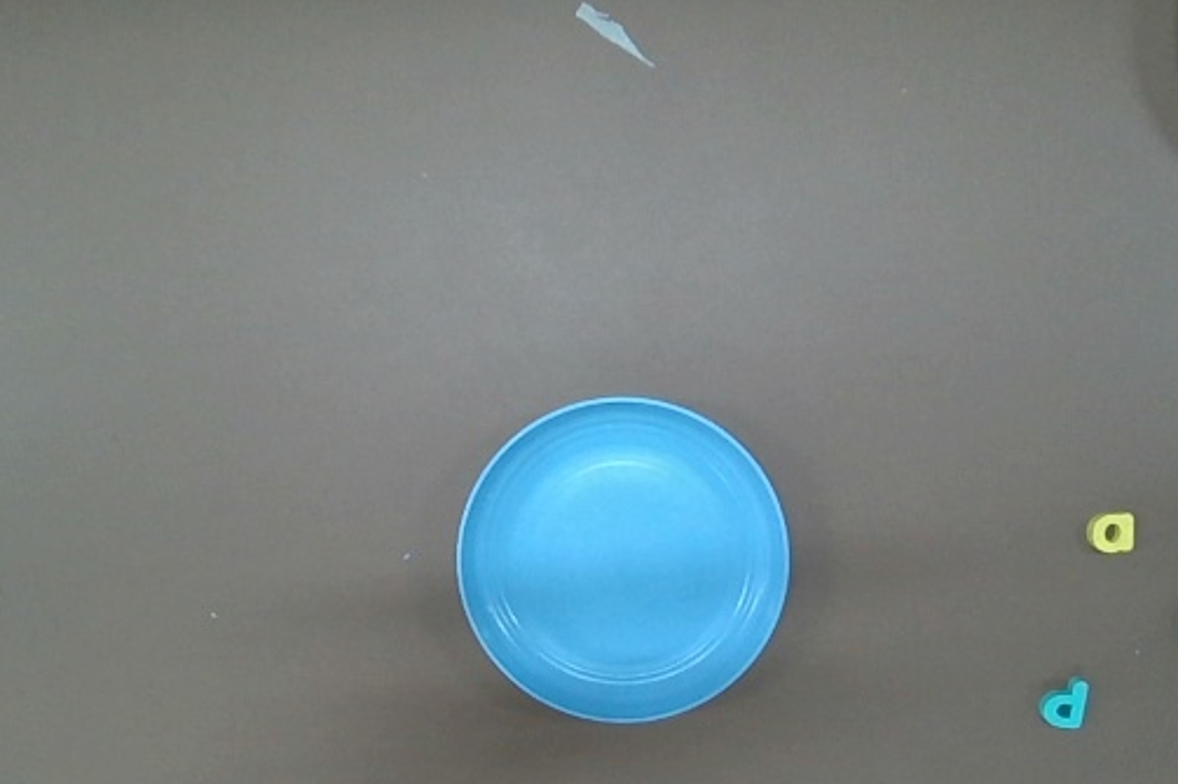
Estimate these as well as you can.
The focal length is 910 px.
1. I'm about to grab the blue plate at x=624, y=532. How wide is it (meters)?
That'd be about 0.195 meters.
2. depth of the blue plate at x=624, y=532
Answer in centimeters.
Estimated at 55.5 centimeters.
